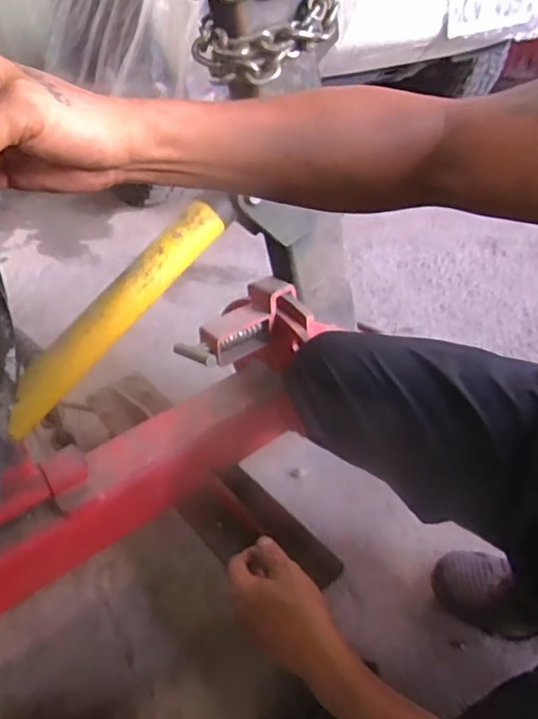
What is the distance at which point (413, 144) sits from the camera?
375mm

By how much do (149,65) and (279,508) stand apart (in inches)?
48.48

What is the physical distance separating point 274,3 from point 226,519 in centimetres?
66.4

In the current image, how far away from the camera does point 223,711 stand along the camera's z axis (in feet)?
2.411

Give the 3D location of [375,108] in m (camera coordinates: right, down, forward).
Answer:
(0.073, -0.173, 0.377)

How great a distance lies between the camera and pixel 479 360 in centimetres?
66.7

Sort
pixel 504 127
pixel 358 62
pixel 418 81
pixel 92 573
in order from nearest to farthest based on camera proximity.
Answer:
1. pixel 504 127
2. pixel 92 573
3. pixel 358 62
4. pixel 418 81

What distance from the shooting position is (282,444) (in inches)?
41.03

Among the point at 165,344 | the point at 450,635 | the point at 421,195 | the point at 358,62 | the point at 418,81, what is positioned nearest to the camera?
the point at 421,195

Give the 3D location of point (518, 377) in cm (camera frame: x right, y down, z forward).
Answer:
(27.7, 1.8, 64.3)

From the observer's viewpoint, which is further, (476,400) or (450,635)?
(450,635)

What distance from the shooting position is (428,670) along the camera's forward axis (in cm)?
75.5

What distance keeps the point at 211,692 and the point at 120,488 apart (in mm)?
281

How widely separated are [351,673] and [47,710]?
18.88 inches

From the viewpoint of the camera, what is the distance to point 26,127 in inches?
10.51

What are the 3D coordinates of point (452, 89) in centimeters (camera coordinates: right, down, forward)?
(83.4, -123.7, 251.1)

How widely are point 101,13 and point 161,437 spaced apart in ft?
4.784

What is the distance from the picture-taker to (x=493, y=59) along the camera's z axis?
246.3 centimetres

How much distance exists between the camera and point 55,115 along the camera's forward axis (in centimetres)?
27.3

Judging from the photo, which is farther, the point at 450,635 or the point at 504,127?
the point at 450,635

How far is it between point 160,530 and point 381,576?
0.362 meters

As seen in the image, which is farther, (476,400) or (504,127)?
(476,400)

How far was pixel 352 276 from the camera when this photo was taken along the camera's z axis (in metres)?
1.576
